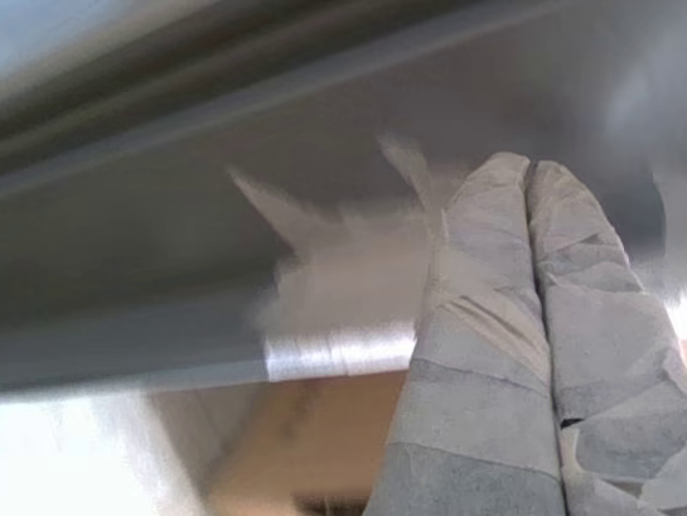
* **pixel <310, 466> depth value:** 4.3 ft
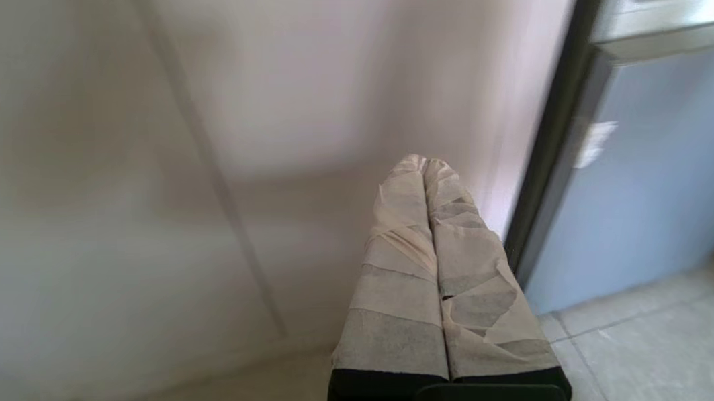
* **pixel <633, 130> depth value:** 2.2 ft
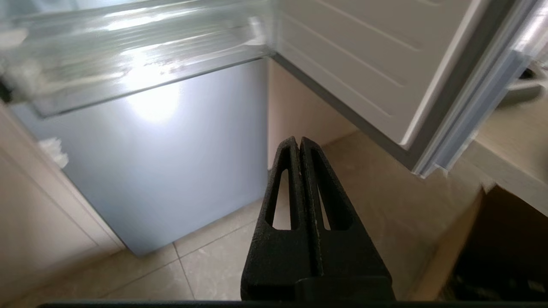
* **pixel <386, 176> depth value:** 4.6 ft
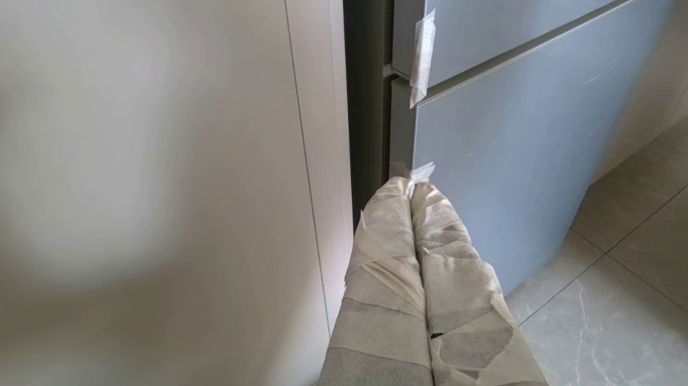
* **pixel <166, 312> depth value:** 2.0 ft
